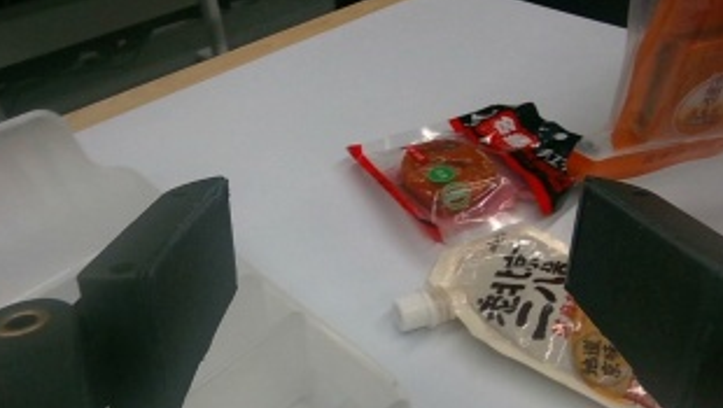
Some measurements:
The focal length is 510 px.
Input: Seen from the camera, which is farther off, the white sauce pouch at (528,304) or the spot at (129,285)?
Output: Farther: the white sauce pouch at (528,304)
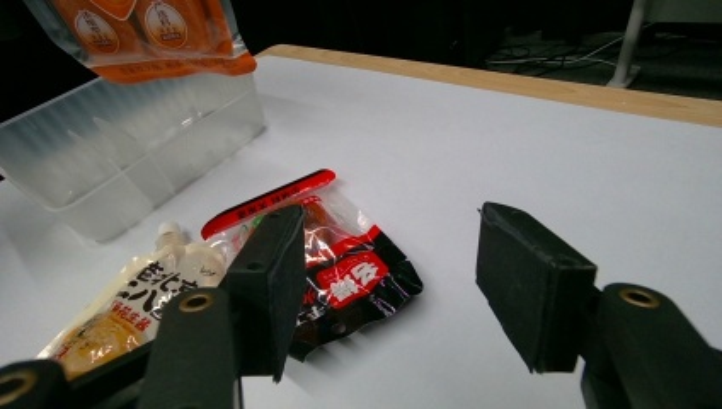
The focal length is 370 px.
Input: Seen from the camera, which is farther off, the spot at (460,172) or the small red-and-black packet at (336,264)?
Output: Farther: the spot at (460,172)
